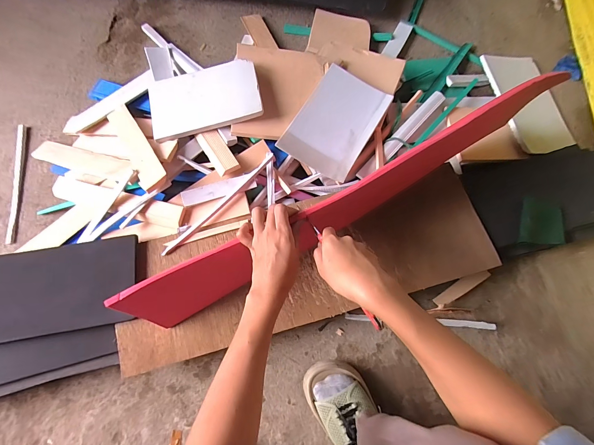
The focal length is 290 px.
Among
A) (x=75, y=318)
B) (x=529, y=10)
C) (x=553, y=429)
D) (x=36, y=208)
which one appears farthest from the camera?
(x=529, y=10)

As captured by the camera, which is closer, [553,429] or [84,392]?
[553,429]

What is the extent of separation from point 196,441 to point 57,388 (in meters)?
0.46

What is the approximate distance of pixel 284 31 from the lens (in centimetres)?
78.3

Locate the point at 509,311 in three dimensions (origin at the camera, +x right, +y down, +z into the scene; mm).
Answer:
(435, 182, 598)

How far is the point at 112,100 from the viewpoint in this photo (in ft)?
2.26

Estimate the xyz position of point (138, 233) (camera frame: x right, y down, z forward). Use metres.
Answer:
(-0.305, 0.021, 0.561)

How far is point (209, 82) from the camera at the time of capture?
60.3cm

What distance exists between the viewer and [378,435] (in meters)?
0.34

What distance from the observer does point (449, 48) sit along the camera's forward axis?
0.78 m

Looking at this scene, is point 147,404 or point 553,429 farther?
point 147,404

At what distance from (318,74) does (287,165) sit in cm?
21.0

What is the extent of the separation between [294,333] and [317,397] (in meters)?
0.12

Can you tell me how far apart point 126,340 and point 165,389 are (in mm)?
124

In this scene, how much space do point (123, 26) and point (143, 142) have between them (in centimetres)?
44.9

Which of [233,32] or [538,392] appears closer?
[538,392]

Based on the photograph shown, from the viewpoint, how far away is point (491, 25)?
809mm

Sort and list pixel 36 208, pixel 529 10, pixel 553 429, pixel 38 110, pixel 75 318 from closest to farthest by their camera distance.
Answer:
pixel 553 429 → pixel 75 318 → pixel 36 208 → pixel 38 110 → pixel 529 10

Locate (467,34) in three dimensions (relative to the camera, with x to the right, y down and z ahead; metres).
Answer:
(0.462, -0.509, 0.795)

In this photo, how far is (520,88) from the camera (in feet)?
1.53

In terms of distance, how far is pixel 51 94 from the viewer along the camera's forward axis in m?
0.72

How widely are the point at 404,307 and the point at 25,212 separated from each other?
0.78m

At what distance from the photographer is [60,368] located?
19.96 inches
